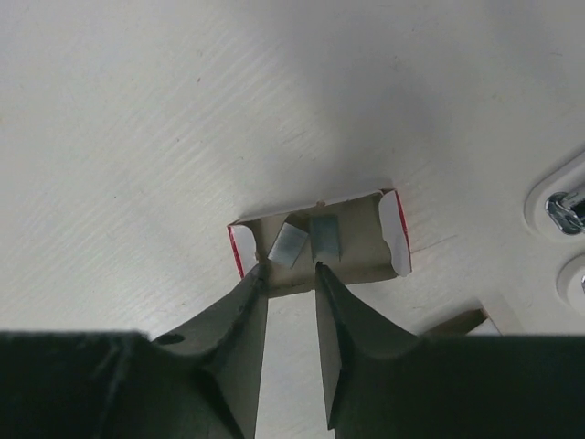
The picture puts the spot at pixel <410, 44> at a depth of fourteen centimetres.
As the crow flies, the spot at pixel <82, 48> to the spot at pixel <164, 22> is four centimetres.
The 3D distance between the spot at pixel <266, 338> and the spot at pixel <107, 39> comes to sixteen centimetres.
